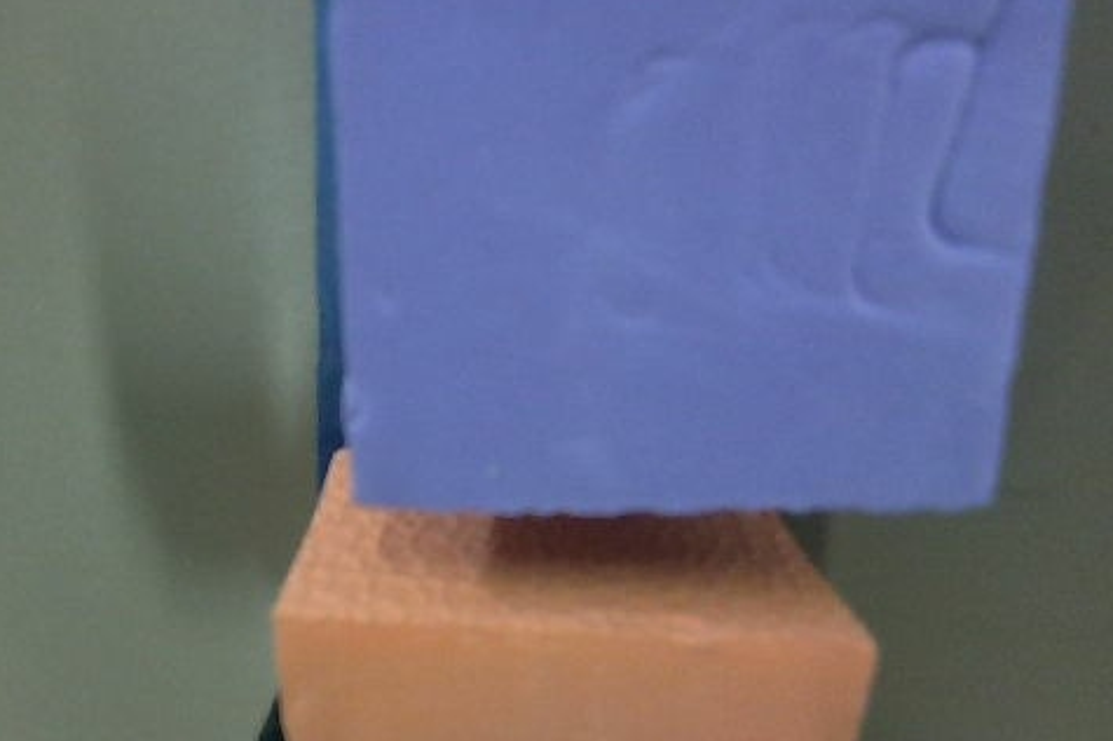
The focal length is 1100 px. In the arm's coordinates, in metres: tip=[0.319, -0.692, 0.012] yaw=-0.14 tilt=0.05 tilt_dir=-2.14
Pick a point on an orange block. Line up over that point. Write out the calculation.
Orange block: pixel (570, 732)
Where the gripper would land: (536, 684)
Offset right in the picture ≈ 0.002 m
Offset up in the picture ≈ 0.021 m (as if seen from straight overhead; perspective puts the point's pixel below the landing spot)
Picture right, in the arm's axes = (cos(yaw), sin(yaw)) = (cos(-0.14), sin(-0.14)) = (0.990, -0.140)
Picture up, in the arm's axes = (-sin(yaw), cos(yaw)) = (0.140, 0.990)
Move = offset right × picture right + offset up × picture up = 0.002 × (0.990, -0.140) + 0.021 × (0.140, 0.990) = (0.005, 0.021) m
Goal = tip + move = (0.319, -0.692) + (0.005, 0.021) = (0.324, -0.671) m
Distance to move = √(0.005² + 0.021²) = 0.022 m
Lined up before moving (within 0.02 m)? 0.022 ≥ 0.02, so no
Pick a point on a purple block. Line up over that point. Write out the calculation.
Purple block: pixel (697, 130)
Where the gripper would land: (536, 684)
Offset right in the picture ≈ 0.012 m
Offset up in the picture ≈ 0.077 m
Picture right, in the arm's axes = (cos(yaw), sin(yaw)) = (cos(-0.14), sin(-0.14)) = (0.990, -0.140)
Picture up, in the arm's axes = (-sin(yaw), cos(yaw)) = (0.140, 0.990)
Move = offset right × picture right + offset up × picture up = 0.012 × (0.990, -0.140) + 0.077 × (0.140, 0.990) = (0.023, 0.075) m
Goal = tip + move = (0.319, -0.692) + (0.023, 0.075) = (0.342, -0.617) m
Distance to move = √(0.023² + 0.075²) = 0.078 m
Lined up before moving (within 0.02 m)? 0.078 ≥ 0.02, so no
